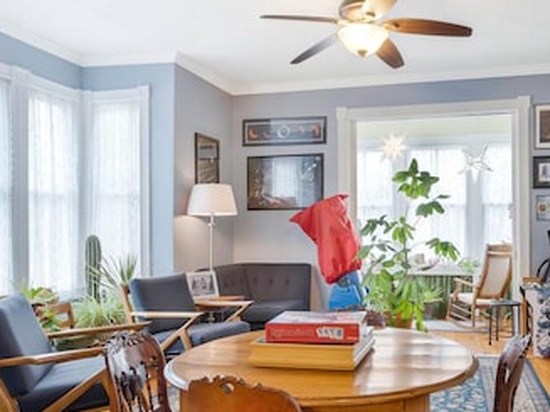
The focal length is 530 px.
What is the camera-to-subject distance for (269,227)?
6.02m

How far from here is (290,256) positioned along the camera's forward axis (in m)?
5.92

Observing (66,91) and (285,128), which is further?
(285,128)

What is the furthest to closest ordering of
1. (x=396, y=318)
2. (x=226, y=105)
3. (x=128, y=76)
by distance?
(x=226, y=105) > (x=128, y=76) > (x=396, y=318)

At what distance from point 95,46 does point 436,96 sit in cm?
329

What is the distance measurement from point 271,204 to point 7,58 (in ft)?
9.11

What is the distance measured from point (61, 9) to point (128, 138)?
4.31 ft

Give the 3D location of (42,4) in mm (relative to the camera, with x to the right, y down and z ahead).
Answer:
(-1599, -1408, 4046)

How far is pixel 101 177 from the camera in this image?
5211mm

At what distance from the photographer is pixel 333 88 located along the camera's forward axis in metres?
5.81

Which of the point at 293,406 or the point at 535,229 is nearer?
the point at 293,406

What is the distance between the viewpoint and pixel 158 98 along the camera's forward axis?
5105mm

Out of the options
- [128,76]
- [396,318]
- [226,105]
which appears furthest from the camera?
[226,105]

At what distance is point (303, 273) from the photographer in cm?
569

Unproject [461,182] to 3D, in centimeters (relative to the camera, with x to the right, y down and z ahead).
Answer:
(268, -34, 730)

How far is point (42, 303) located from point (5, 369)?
4.65 ft

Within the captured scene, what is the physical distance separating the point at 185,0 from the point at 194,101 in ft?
5.24

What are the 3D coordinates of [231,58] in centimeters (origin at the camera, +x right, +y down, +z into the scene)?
(-39, -139, 517)

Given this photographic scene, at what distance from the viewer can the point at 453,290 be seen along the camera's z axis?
22.8 ft

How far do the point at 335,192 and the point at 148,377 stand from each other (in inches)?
155

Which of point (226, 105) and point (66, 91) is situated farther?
point (226, 105)

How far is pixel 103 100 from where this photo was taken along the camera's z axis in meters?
5.23

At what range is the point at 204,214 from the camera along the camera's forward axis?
5111mm
